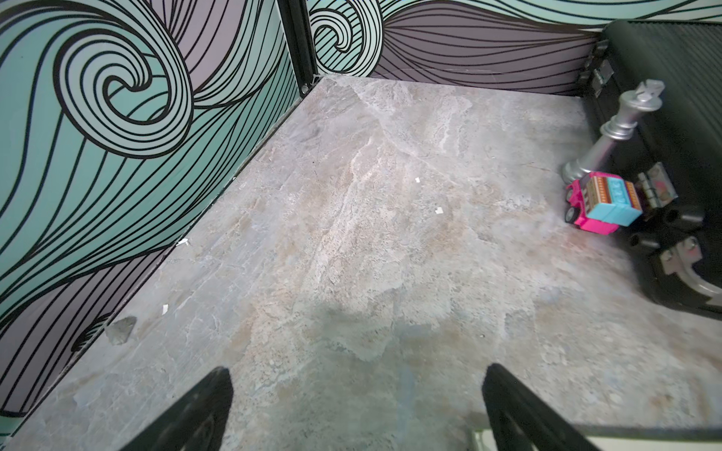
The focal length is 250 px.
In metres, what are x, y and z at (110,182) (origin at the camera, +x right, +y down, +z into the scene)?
(-0.219, -0.039, 0.225)

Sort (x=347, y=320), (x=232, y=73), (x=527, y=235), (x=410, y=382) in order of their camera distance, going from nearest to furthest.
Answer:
1. (x=410, y=382)
2. (x=347, y=320)
3. (x=527, y=235)
4. (x=232, y=73)

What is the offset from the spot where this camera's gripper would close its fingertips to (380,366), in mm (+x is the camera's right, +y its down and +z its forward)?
(15, 30, 64)

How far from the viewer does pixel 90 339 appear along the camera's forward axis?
0.240 metres

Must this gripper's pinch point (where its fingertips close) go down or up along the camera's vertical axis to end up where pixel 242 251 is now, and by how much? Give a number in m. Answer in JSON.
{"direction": "up", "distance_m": 0.032}

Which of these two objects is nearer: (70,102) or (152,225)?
(70,102)

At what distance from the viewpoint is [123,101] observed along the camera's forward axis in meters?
0.221

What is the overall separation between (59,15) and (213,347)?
0.802 feet

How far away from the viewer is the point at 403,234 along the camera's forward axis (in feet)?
0.713

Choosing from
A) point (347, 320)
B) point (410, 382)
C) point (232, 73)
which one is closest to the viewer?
point (410, 382)

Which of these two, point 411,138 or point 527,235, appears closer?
point 527,235

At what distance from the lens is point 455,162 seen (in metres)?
0.262

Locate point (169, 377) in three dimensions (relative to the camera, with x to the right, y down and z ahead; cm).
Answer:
(-12.6, 9.3, 17.0)

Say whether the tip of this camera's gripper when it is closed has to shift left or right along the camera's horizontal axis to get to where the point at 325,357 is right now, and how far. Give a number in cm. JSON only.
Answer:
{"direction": "left", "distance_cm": 2.1}

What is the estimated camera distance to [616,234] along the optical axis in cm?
19.5

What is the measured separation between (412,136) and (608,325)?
0.754ft

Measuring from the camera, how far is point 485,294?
180mm

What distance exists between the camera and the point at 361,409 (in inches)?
5.78

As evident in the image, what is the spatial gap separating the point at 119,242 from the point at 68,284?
46 mm

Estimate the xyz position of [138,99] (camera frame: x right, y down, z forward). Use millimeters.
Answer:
(-200, -112, 232)

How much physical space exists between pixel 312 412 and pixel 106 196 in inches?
9.71

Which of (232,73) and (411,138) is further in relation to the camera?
(232,73)

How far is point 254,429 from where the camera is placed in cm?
14.6

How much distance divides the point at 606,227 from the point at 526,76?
9.71 inches

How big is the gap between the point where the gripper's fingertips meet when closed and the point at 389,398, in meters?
0.071

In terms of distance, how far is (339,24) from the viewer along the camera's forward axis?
1.253 ft

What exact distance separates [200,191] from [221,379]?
0.921 feet
